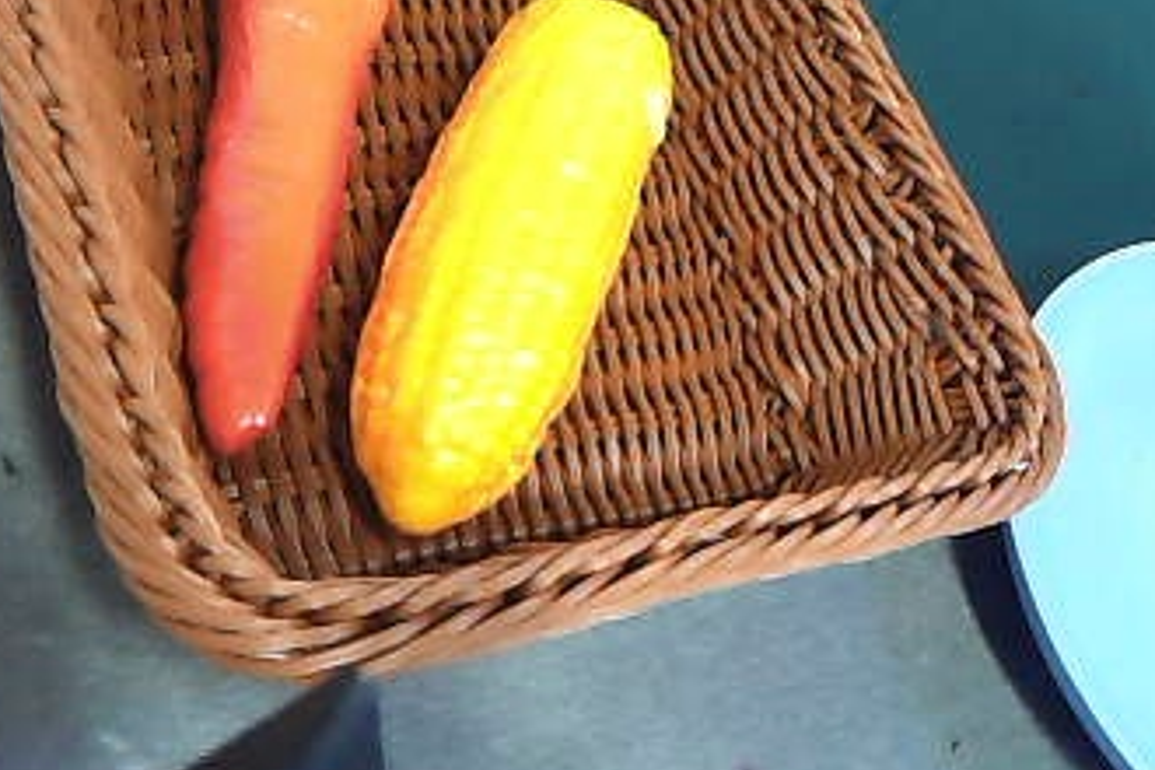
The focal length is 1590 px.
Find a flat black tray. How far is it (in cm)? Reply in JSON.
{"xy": [1104, 78], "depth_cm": 53.3}
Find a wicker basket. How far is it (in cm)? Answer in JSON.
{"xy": [589, 565], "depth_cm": 27.7}
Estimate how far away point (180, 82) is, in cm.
36.4
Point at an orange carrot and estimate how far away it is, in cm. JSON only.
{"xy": [295, 131], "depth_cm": 33.1}
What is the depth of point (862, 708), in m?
0.363
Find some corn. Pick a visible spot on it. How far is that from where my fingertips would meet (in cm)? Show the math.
Where the fingertips would meet: at (826, 706), depth: about 12.3 cm
Corn: at (509, 257), depth: about 32.0 cm
Forward = object depth - fingertip depth = 32.0 - 12.3 = 19.7 cm
Right of the fingertips: about -6.2 cm
Down from the fingertips: about -4.3 cm
Distance = sqrt(forward^2 + right^2 + down^2) = sqrt(19.7^2 + (-6.2)^2 + (-4.3)^2) = 21.1 cm
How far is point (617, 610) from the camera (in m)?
0.279
